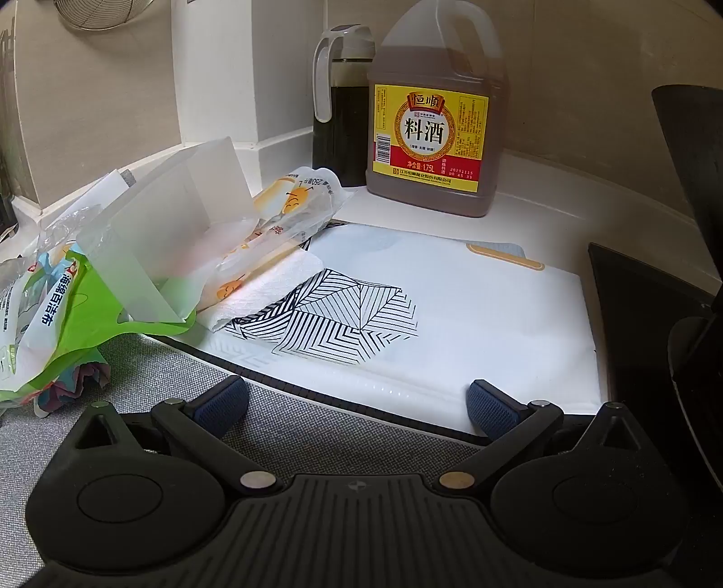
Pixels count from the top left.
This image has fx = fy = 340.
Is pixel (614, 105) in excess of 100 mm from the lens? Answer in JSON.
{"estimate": true}
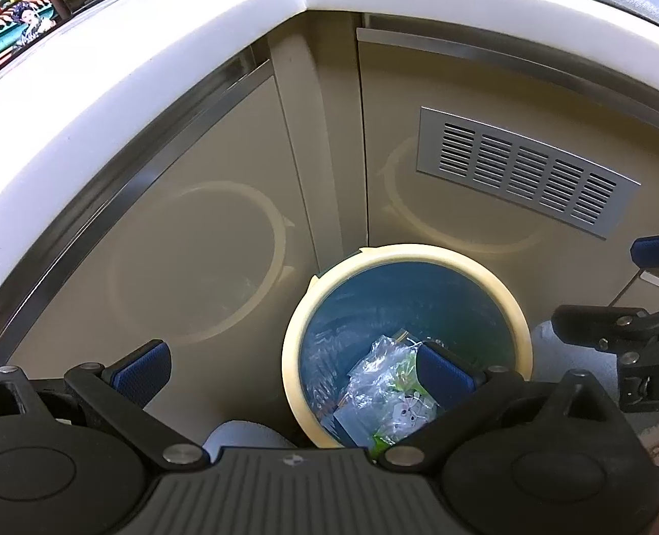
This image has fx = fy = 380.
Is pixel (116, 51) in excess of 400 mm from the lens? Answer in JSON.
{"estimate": false}
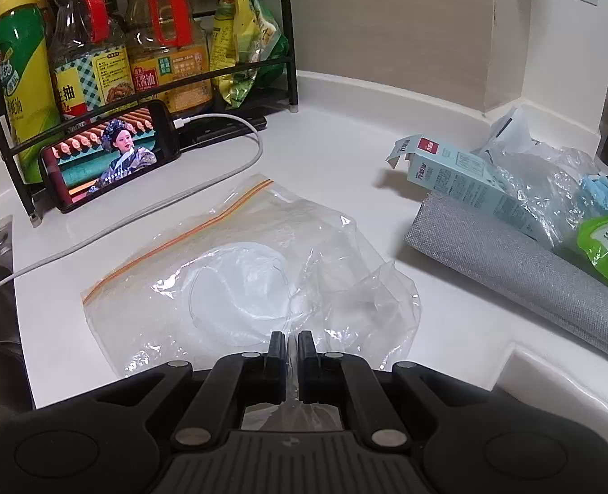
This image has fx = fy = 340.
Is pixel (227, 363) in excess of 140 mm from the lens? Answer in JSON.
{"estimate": false}
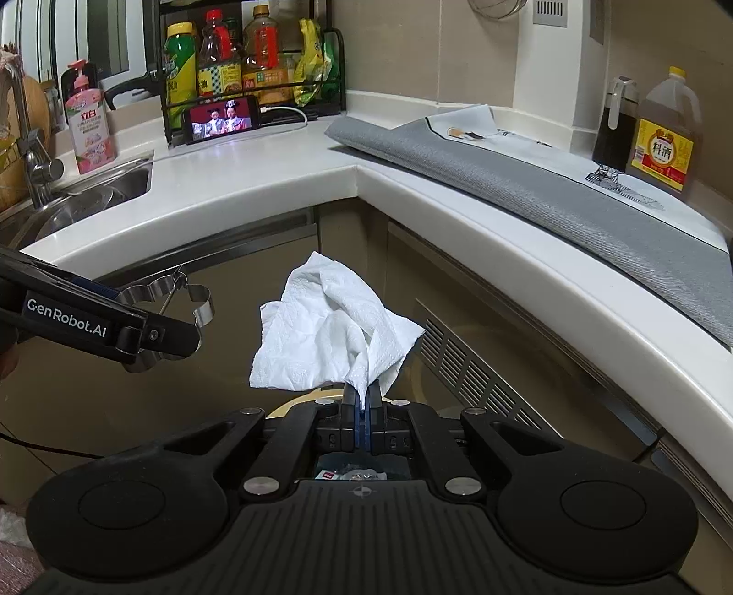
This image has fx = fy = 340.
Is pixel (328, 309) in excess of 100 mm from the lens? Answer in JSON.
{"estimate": true}
